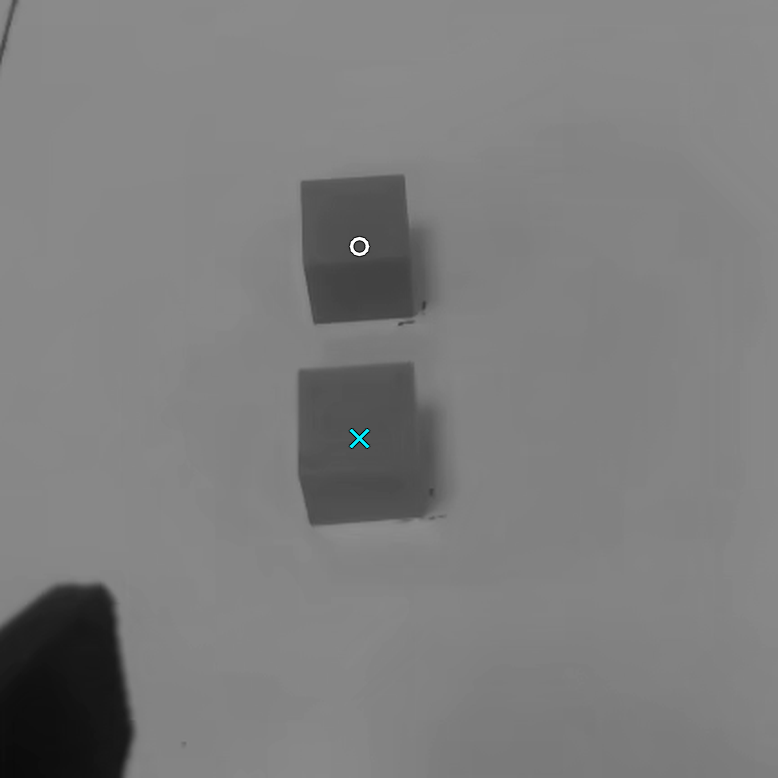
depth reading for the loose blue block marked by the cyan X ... 0.359 m
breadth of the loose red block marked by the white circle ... 0.041 m
